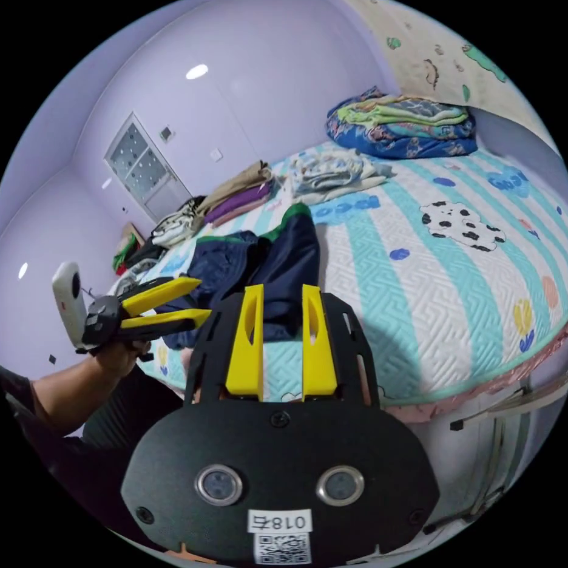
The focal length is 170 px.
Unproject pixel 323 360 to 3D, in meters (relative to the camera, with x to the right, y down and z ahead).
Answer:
(0.017, 0.033, 0.069)

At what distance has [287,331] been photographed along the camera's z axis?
23.3 cm

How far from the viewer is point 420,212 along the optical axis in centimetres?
29.4

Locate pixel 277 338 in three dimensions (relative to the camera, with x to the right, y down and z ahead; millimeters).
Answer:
(-10, 79, 241)

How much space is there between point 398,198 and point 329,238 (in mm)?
236

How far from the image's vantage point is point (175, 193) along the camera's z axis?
1.625 metres

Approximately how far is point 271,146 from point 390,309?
1646 millimetres

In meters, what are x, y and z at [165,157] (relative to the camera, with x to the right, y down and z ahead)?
(-1.265, -1.366, 1.272)

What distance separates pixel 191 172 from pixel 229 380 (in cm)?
207.9

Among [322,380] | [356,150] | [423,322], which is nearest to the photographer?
[322,380]

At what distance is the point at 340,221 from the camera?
373 millimetres

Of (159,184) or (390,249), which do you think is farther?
(159,184)

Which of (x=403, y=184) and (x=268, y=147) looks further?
(x=268, y=147)

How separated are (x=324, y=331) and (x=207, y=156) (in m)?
1.932

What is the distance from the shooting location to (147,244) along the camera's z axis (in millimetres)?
869

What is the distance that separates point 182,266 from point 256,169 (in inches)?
20.43

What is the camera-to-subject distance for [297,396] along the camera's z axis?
19.0 centimetres

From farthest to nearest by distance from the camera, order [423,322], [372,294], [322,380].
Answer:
[372,294]
[423,322]
[322,380]

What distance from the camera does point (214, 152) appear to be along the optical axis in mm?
1286

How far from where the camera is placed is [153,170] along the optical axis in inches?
54.16

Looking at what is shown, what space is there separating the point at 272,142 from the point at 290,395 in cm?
172.0

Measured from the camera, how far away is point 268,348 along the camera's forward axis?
0.806 ft

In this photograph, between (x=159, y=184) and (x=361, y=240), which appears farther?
(x=159, y=184)
